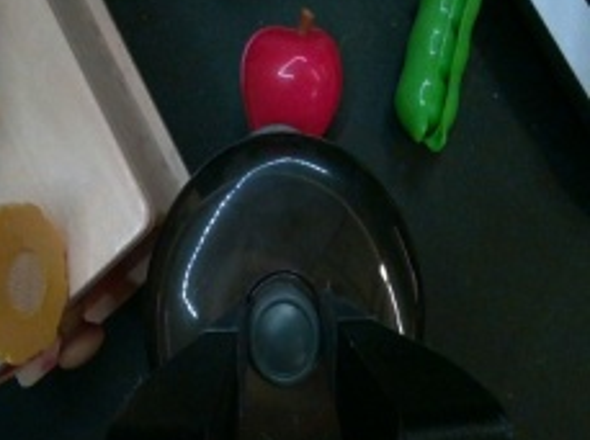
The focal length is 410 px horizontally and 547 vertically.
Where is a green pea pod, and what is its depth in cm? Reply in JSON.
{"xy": [441, 34], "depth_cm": 20.5}
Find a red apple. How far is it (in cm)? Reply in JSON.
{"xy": [295, 75], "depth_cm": 19.8}
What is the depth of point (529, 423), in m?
0.246
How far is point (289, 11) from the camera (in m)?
0.242
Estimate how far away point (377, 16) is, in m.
0.239
